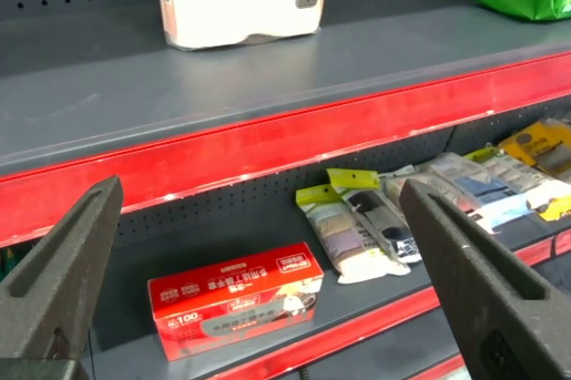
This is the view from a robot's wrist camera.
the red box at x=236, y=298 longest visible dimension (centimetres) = 24.3
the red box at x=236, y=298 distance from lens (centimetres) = 49.6
